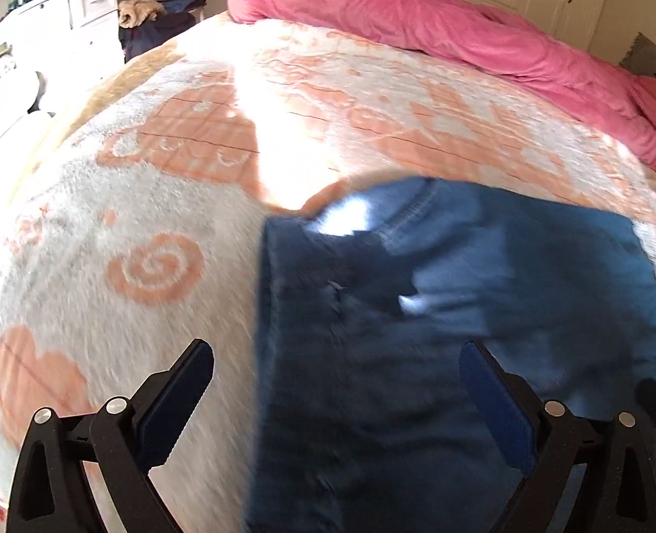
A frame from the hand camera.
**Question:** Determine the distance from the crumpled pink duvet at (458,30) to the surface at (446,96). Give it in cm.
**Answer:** 31.5 centimetres

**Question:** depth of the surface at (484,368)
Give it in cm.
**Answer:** 8.5 centimetres

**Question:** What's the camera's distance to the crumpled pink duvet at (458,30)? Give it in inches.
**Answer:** 18.6 inches

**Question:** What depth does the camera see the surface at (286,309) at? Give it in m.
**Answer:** 0.153 metres

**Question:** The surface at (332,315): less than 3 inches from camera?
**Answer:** no

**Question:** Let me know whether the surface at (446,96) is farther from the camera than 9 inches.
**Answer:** yes

